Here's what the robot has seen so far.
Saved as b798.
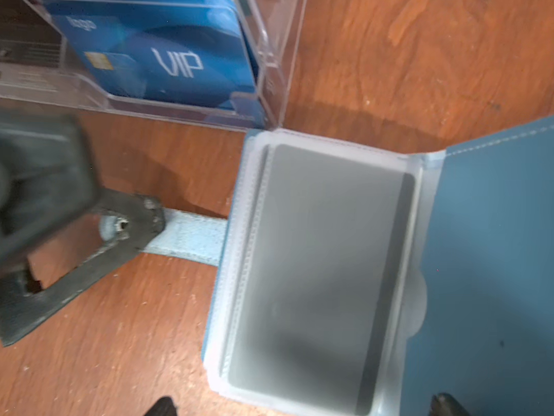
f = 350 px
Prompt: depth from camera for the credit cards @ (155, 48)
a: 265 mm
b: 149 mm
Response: b

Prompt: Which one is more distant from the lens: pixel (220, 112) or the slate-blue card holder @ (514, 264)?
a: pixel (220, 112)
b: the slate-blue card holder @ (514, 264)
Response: a

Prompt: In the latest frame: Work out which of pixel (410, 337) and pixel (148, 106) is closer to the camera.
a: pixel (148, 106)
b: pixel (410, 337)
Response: b

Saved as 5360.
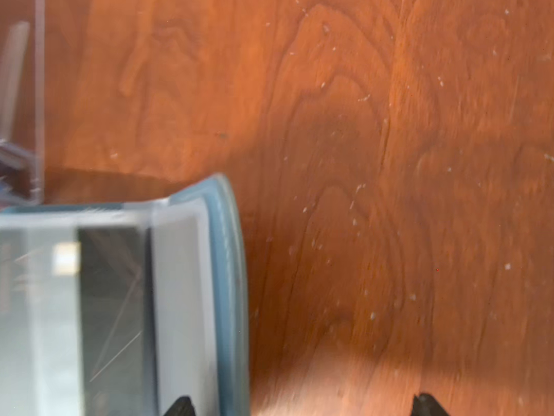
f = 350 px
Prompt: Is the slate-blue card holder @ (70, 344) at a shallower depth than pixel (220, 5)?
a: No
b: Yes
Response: b

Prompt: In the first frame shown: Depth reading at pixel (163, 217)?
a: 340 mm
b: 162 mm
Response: b

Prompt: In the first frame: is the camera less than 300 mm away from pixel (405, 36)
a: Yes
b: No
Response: a

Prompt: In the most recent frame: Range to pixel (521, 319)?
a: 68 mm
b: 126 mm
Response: b

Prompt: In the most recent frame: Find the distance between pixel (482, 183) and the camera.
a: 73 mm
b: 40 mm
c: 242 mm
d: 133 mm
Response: d

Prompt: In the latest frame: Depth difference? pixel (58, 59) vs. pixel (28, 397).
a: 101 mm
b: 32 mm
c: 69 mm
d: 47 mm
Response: d

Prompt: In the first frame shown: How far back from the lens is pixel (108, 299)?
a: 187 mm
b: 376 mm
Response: a

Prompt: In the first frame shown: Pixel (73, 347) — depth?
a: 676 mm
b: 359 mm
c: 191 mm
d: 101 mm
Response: c

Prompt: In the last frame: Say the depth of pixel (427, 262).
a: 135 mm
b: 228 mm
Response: a

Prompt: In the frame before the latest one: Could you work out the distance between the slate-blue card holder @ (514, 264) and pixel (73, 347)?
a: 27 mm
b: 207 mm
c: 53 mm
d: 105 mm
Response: b

